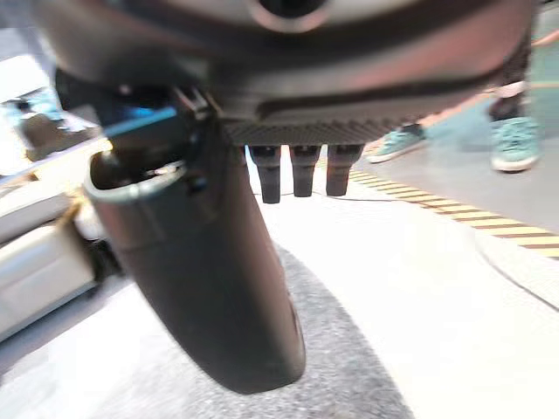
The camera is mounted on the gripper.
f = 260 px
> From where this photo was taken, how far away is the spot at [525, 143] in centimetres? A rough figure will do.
82 cm.
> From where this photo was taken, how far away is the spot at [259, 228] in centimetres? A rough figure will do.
7 cm.
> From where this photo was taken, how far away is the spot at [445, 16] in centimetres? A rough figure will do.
4 cm.
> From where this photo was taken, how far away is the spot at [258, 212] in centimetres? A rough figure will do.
7 cm.
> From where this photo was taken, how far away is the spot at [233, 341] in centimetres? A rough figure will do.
6 cm.
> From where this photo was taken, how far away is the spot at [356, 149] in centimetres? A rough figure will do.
11 cm.
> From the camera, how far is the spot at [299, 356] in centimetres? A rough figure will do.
9 cm.
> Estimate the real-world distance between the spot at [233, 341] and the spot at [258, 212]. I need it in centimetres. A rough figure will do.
3 cm.
